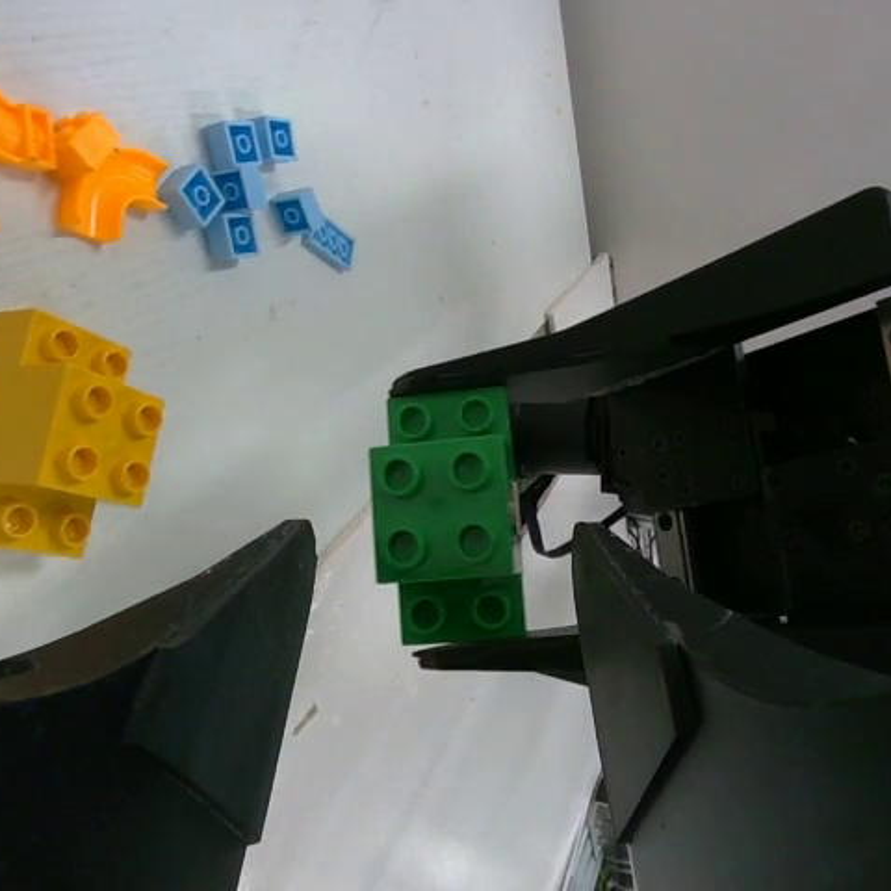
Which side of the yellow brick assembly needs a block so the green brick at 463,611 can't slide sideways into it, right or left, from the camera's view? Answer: right
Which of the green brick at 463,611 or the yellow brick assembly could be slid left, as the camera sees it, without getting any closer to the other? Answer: the yellow brick assembly
